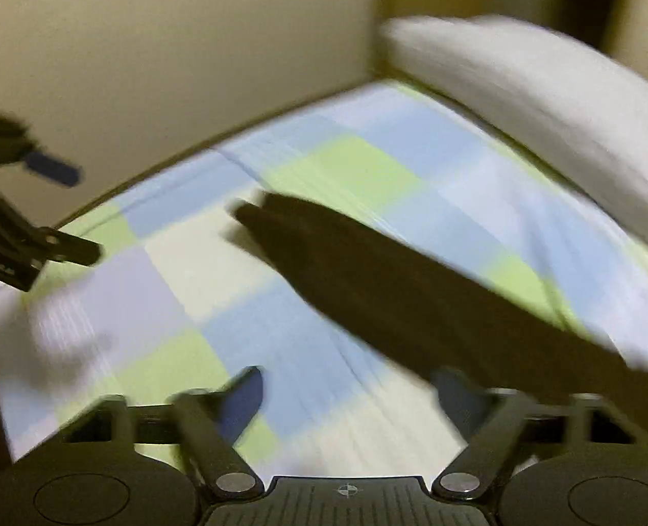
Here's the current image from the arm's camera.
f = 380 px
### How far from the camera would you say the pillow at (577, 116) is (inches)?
16.7 inches

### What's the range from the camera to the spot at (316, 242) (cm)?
37.7 centimeters

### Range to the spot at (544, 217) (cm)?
42.6 centimeters

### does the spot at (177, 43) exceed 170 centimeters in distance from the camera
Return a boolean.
false

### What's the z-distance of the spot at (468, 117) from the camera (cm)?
53.0 centimeters

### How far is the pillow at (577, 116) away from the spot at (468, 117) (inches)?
6.8 inches

